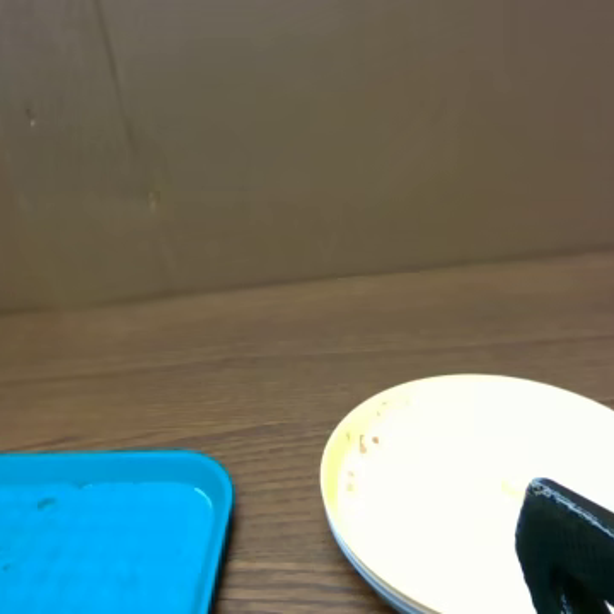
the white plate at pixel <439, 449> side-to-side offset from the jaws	Right by 12 cm.
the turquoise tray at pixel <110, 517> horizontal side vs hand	Left.
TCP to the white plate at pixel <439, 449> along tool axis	20 cm.
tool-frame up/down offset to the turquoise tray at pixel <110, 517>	Down by 20 cm.
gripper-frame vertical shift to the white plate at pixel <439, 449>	Down by 15 cm.
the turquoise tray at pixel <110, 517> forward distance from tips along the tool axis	19 cm.
